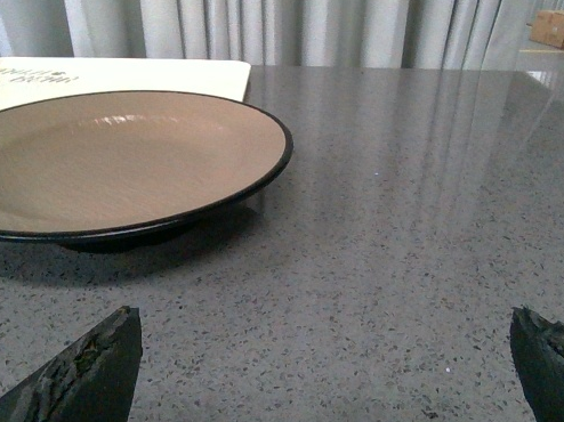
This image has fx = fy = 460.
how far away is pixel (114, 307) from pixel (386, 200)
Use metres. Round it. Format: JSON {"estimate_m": 0.20}
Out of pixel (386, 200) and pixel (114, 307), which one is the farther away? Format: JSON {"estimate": "pixel (386, 200)"}
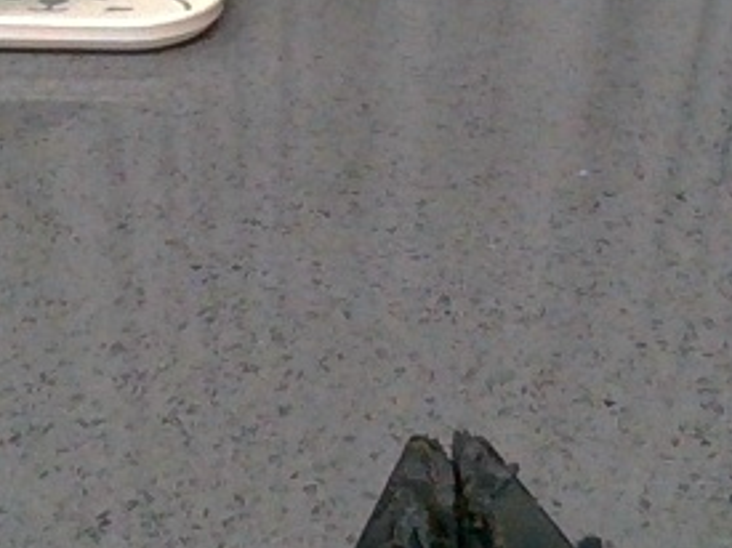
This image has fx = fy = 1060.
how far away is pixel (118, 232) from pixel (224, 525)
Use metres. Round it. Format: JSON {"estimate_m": 0.11}
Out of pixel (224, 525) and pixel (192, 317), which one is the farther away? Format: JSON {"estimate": "pixel (192, 317)"}
